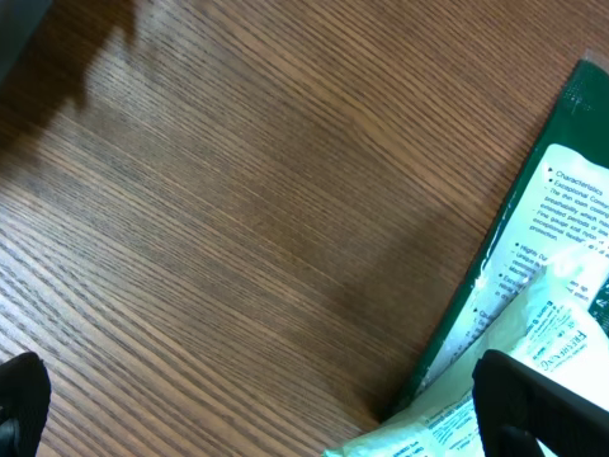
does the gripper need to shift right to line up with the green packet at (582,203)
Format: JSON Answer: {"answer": true}
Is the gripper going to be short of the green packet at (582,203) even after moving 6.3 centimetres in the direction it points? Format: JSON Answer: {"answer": true}
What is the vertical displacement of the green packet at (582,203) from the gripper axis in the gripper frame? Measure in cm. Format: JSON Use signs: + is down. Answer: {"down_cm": -0.5}
